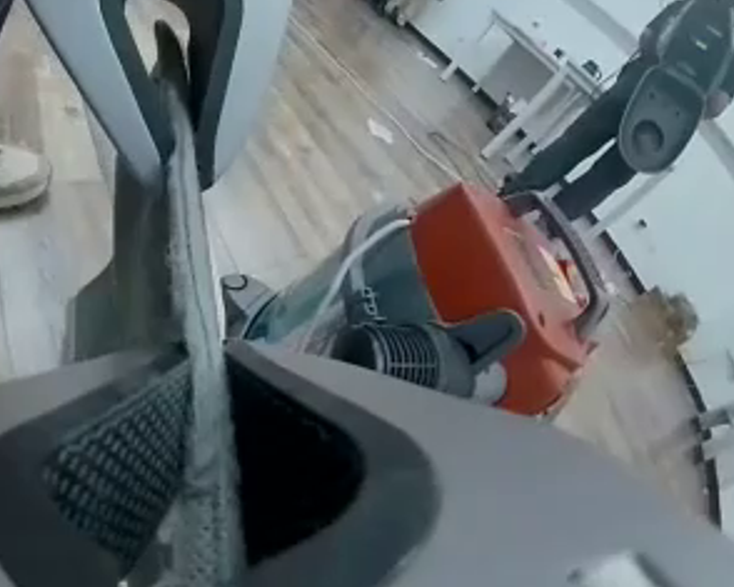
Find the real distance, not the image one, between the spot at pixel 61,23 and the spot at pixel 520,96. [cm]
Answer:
roughly 426.7 centimetres
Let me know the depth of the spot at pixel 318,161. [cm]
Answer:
roughly 108.5 centimetres
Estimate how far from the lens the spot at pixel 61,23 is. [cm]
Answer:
roughly 7.0 centimetres
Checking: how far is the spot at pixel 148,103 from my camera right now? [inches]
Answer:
roughly 3.9 inches
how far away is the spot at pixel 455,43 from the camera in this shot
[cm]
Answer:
roughly 366.6 centimetres
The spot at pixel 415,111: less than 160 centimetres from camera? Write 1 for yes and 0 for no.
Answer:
0
